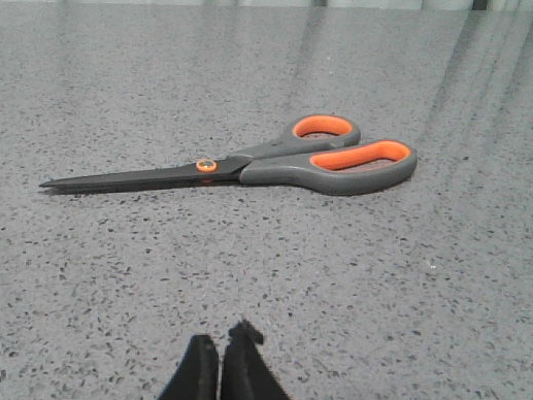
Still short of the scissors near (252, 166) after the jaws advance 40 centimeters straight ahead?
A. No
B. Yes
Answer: A.
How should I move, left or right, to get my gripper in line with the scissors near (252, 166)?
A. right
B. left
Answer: A.
